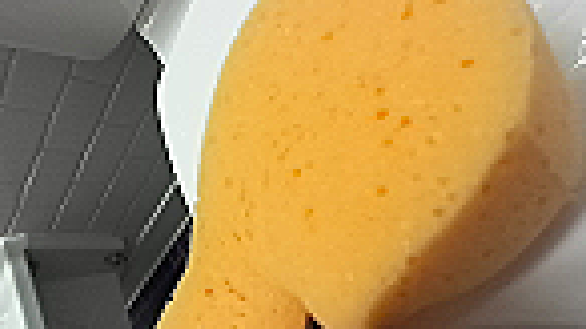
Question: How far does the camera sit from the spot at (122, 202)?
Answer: 32.0 in

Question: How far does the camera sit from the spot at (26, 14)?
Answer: 12.7 in

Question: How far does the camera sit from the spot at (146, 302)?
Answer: 42.3 in

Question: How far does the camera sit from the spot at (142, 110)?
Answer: 26.6 in

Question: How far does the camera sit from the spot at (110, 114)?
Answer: 25.2 in

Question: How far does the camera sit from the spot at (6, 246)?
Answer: 26.4 in

